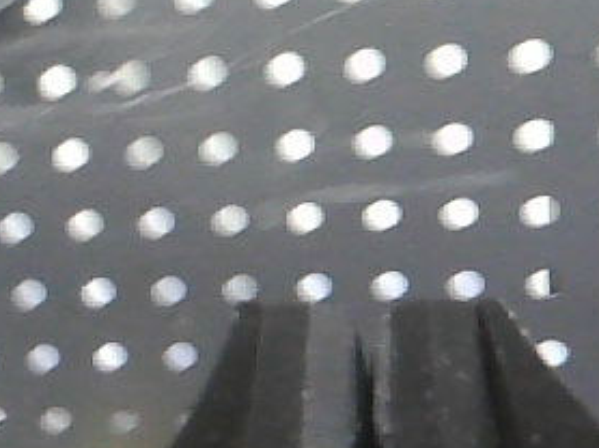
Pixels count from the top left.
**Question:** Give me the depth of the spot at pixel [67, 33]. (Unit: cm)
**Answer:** 22.5 centimetres

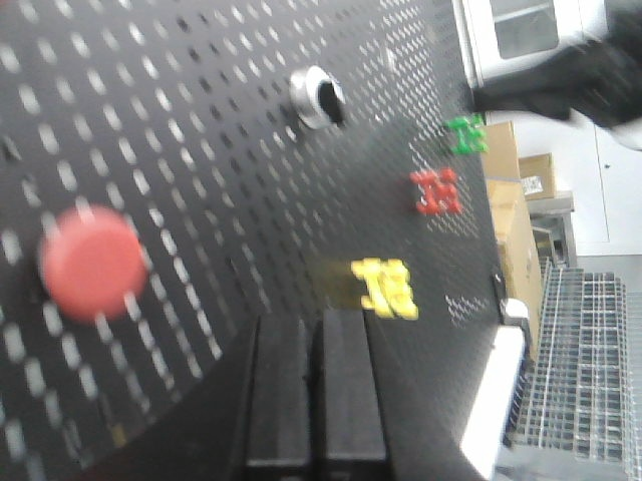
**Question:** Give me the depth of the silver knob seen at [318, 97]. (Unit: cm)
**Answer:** 32.6 centimetres

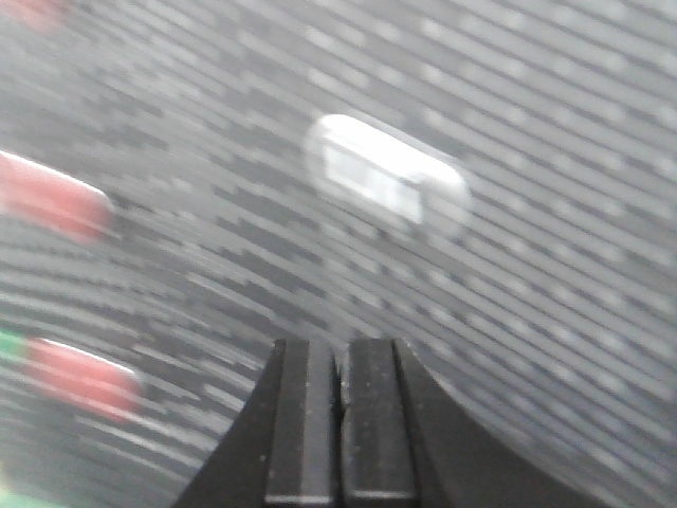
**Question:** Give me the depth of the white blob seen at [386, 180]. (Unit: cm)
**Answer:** 22.3 centimetres

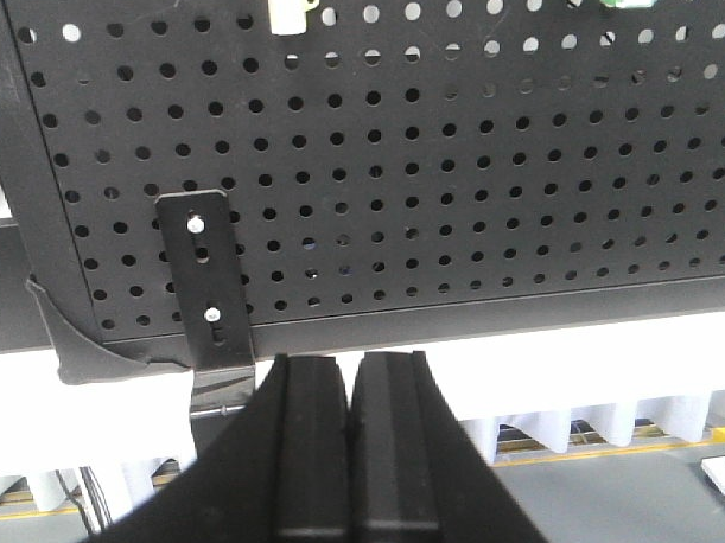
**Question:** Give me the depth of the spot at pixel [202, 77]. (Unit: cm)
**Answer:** 22.2 centimetres

